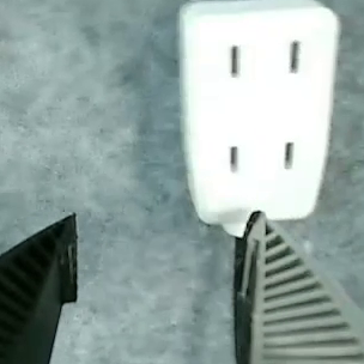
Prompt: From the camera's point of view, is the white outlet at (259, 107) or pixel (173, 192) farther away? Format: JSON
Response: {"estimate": "pixel (173, 192)"}

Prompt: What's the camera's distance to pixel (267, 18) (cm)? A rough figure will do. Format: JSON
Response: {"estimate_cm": 11}

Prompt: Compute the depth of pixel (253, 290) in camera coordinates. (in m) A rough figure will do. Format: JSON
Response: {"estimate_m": 0.10}

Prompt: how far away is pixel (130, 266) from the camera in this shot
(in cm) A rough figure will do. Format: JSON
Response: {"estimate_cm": 15}

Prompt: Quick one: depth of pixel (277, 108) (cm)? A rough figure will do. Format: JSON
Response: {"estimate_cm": 12}

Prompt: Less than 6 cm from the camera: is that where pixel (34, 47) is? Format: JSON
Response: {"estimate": false}

